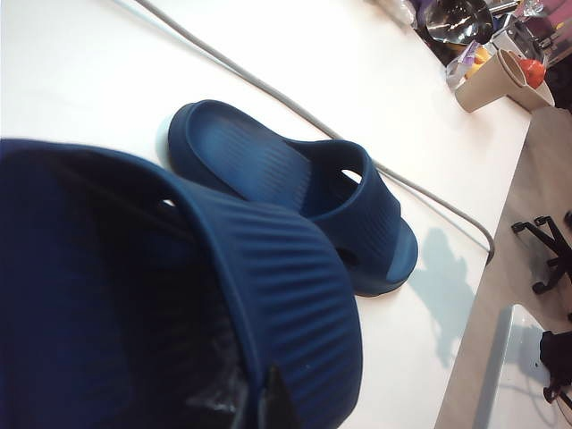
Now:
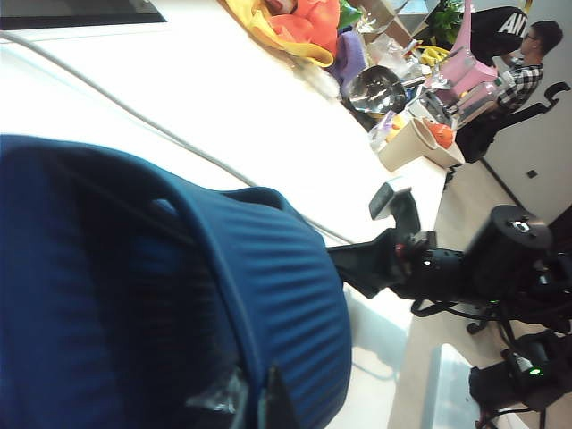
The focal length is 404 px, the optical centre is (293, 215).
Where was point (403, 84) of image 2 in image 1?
[491, 10]
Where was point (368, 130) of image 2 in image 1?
[446, 64]
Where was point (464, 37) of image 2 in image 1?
out of view
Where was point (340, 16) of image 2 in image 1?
out of view
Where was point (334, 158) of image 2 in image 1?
[404, 96]
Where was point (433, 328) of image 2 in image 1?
[496, 285]
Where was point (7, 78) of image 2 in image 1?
out of view
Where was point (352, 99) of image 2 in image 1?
[429, 27]
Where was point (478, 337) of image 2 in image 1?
[544, 298]
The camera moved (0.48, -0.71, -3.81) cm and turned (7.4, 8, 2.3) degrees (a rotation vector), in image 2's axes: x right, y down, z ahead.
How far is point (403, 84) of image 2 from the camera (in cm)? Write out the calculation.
Match in image 1: (491, 10)
Lens distortion: small
Without the rotation = (491, 10) rotated by (-7.4, -8, -2.3) degrees = (410, 75)
Shift in y = 75 - 84 = -9 px, too small to triangulate
Estimated depth: about 97.5 cm
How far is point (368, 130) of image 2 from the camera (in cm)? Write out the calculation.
Match in image 1: (446, 64)
Lens distortion: small
Without the rotation = (446, 64) rotated by (-7.4, -8, -2.3) degrees = (375, 121)
Shift in y = 121 - 130 = -9 px, too small to triangulate
Estimated depth: about 90.1 cm
